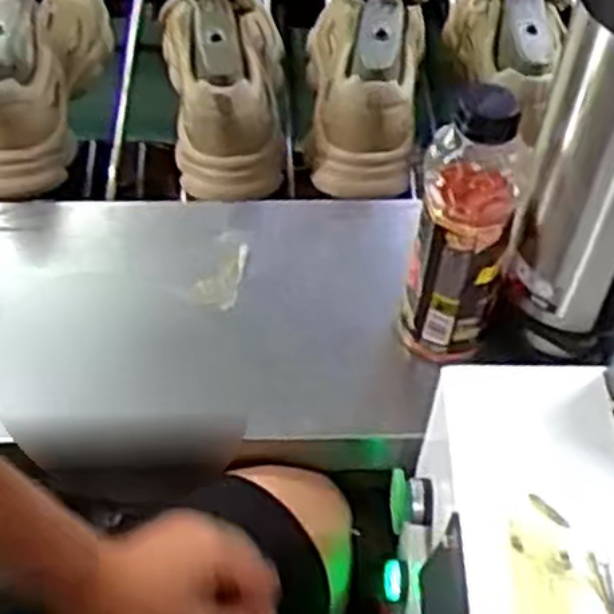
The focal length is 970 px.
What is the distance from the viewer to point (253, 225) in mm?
808

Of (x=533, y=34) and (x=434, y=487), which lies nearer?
(x=434, y=487)

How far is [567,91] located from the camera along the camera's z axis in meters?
0.604

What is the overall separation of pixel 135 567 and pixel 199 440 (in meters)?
0.147

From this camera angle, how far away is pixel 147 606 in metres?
0.558

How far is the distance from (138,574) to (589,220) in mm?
367

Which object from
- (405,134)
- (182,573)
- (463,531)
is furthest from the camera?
(405,134)

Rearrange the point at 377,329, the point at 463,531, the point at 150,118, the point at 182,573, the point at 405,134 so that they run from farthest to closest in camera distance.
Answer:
the point at 150,118 > the point at 405,134 > the point at 377,329 > the point at 182,573 > the point at 463,531

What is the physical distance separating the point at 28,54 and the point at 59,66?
3.1cm

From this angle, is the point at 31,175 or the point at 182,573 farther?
the point at 31,175

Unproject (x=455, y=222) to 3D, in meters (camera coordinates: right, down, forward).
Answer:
(0.098, -0.056, 0.639)

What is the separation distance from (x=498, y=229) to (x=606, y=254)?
0.080 metres

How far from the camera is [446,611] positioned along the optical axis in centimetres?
52.6

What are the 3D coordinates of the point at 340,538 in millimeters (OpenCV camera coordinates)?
(24, 165, 695)

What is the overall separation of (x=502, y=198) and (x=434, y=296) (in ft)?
0.330

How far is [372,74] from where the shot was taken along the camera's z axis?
797 mm

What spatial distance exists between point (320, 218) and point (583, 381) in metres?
0.316

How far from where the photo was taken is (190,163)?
86.0 centimetres

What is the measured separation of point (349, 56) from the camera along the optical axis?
0.834 meters

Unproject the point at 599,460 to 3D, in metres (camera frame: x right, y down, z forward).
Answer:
(0.159, 0.083, 0.527)

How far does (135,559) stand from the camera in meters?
0.579

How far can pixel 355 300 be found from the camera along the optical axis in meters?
0.761

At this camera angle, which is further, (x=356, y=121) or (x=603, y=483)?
(x=356, y=121)
